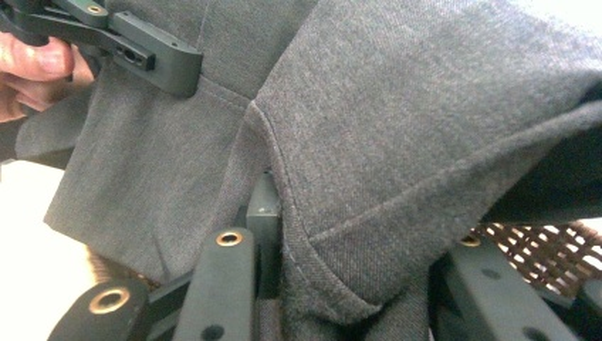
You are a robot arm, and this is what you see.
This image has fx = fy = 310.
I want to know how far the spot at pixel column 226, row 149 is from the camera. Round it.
17 cm.
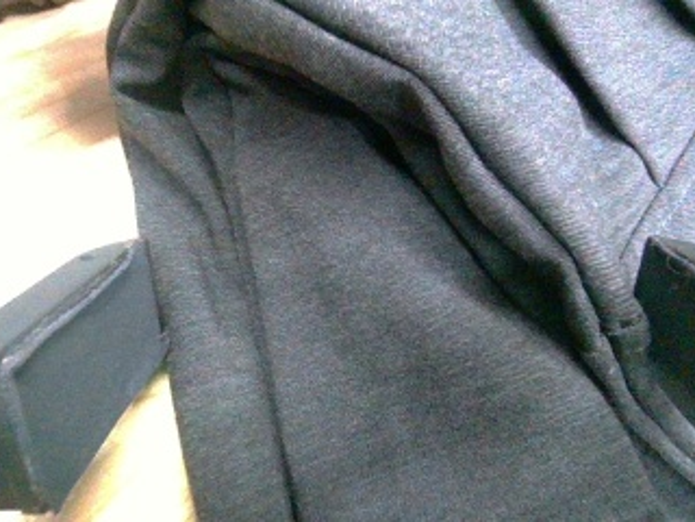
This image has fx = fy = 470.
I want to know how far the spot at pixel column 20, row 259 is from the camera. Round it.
10 cm.
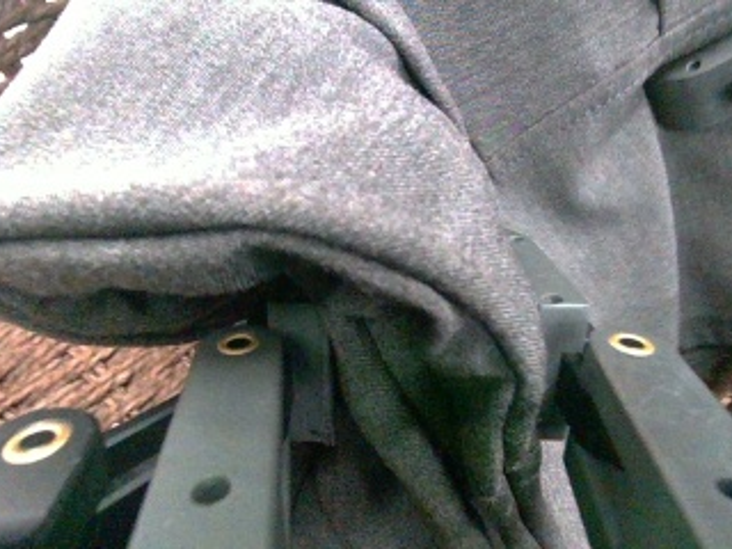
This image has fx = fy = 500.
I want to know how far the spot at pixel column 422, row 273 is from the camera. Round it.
6 cm.
